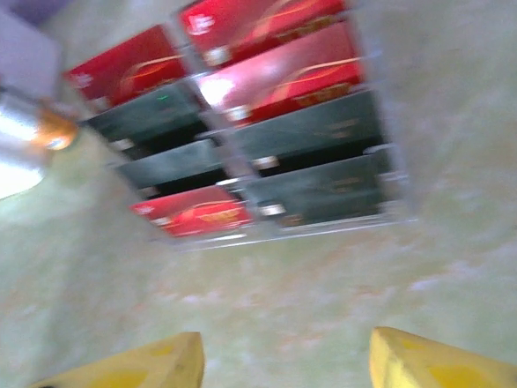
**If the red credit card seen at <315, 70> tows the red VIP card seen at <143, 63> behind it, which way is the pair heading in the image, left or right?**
Right.

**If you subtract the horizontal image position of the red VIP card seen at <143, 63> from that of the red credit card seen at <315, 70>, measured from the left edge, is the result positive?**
Yes.

